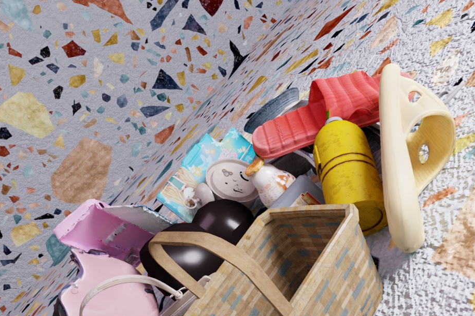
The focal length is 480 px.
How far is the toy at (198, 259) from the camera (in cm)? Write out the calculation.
Endpoints: (148, 274), (252, 213)
Actual size: about 18.9 cm
Apparent size = sqrt((252 - 148)^2 + (274 - 213)^2) = 121 px
Depth = focal length * actual size / apparent size = 480 * 18.9 / 121 = 75.0 cm
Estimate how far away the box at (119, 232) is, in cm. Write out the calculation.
Endpoints: (54, 232), (171, 223)
Actual size: about 20.1 cm
Apparent size = sqrt((171 - 54)^2 + (232 - 223)^2) = 117 px
Depth = focal length * actual size / apparent size = 480 * 20.1 / 117 = 82.5 cm
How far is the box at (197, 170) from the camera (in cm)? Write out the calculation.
Endpoints: (166, 207), (240, 134)
Actual size: about 20.3 cm
Apparent size = sqrt((240 - 166)^2 + (207 - 134)^2) = 104 px
Depth = focal length * actual size / apparent size = 480 * 20.3 / 104 = 93.7 cm
